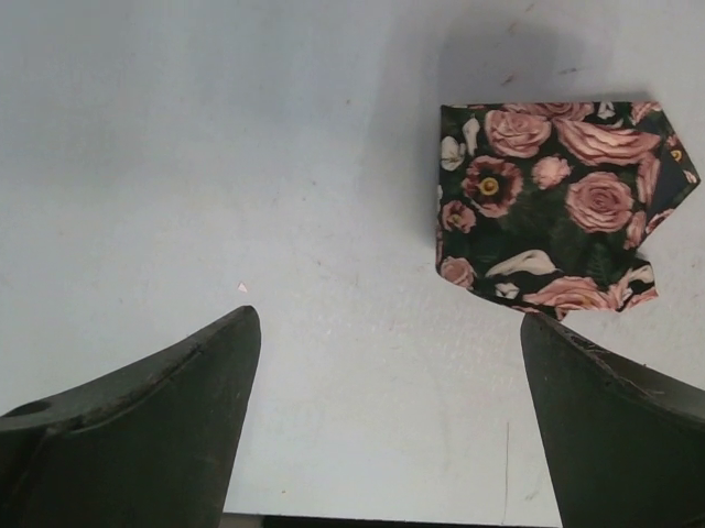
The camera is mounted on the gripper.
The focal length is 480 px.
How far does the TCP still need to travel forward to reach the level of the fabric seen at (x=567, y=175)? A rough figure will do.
5 centimeters
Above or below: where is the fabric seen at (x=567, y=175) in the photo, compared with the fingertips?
above
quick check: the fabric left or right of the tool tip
right
